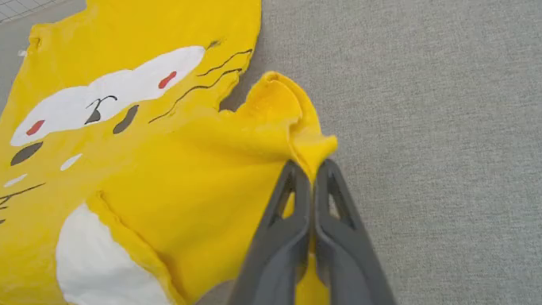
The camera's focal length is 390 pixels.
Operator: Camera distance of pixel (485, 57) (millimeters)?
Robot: Maybe 253 millimeters.
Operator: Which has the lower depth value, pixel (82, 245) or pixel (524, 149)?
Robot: Pixel (82, 245) is nearer the lens.
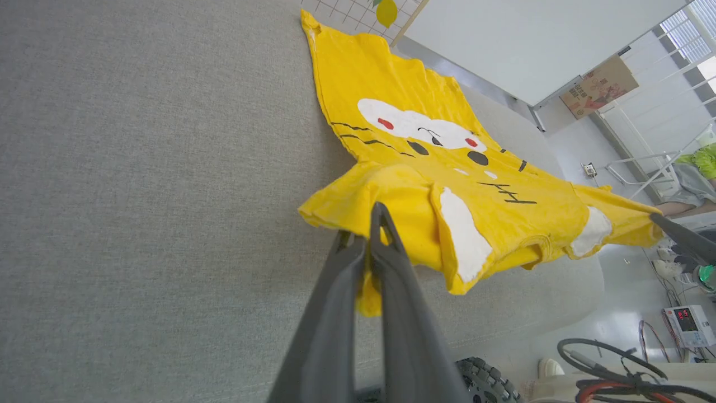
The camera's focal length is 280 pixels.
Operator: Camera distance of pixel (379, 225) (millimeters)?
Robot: Maybe 94 millimeters.
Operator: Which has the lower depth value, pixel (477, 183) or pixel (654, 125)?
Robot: Pixel (477, 183) is nearer the lens.
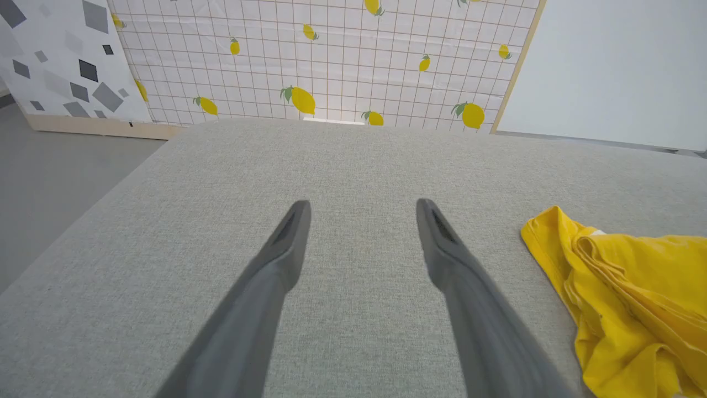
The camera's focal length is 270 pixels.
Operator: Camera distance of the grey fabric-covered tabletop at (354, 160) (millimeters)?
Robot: Maybe 341 millimeters.
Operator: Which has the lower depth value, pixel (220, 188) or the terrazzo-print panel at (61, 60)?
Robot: Pixel (220, 188) is nearer the lens.
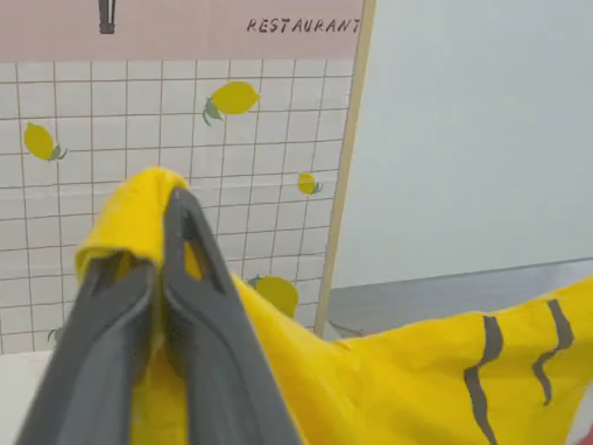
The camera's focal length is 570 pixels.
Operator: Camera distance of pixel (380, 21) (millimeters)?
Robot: Maybe 1048 millimeters.
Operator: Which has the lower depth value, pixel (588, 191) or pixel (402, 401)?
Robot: Pixel (402, 401) is nearer the lens.
